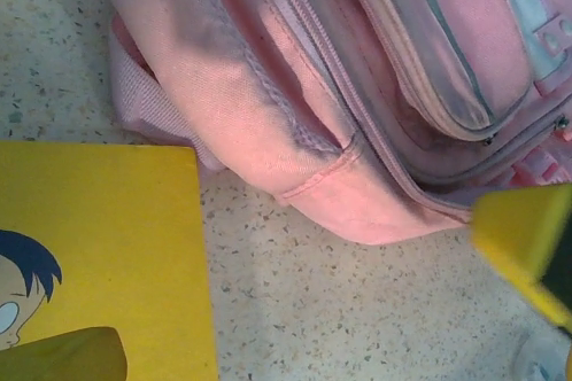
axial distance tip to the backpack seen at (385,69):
15.6 cm
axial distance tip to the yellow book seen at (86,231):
7.1 cm
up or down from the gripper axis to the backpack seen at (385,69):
up
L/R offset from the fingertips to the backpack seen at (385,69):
right by 1.9 cm
